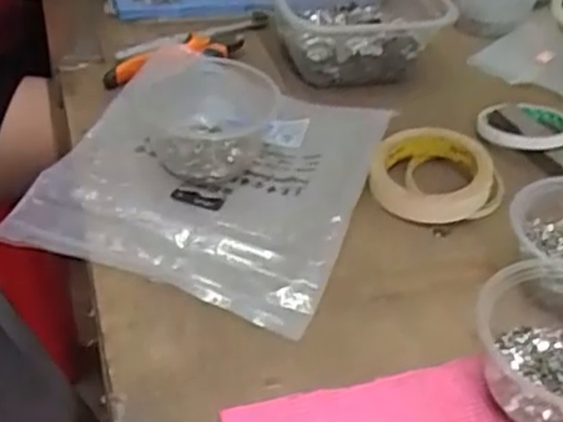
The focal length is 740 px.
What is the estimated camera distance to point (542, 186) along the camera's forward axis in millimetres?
547

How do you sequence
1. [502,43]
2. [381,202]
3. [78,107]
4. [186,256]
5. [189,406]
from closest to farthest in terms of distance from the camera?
1. [189,406]
2. [186,256]
3. [381,202]
4. [78,107]
5. [502,43]

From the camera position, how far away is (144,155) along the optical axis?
62.1cm

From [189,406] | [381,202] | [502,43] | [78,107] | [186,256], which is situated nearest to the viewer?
[189,406]

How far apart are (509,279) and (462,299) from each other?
0.255 ft

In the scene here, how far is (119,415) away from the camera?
0.439 m

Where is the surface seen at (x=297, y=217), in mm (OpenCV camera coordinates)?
(12, 5, 570)

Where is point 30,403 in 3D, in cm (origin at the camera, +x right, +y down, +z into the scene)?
(-31.2, 24.0, 93.3)

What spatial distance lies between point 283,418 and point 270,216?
0.185m

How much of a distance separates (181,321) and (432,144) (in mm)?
273

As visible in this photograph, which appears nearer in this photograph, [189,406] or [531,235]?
[189,406]

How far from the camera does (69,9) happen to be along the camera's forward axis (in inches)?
29.96

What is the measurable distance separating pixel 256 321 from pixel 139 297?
0.265 ft

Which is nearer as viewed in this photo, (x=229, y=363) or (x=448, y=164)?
(x=229, y=363)

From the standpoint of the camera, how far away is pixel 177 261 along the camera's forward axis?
532 mm

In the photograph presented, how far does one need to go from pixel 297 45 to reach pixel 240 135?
13.9 cm

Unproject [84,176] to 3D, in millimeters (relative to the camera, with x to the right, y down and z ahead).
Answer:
(-157, -27, 596)

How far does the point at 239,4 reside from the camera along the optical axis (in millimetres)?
811

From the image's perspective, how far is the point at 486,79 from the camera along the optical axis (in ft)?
2.425

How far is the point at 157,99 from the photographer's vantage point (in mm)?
662

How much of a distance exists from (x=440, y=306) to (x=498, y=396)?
101 millimetres

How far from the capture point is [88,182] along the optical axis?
589 millimetres

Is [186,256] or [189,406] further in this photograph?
[186,256]
